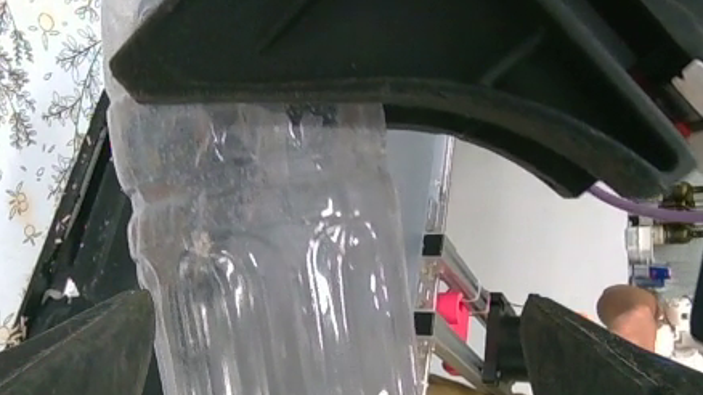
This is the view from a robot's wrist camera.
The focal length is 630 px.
### How far must the jaws travel forward to reach the level of the bottle at pixel (265, 240)? Measure in inches.
Estimated 0.4 in.

### Where's the bottle at pixel (265, 240) relative to the claw, left or right?
Easy: left.

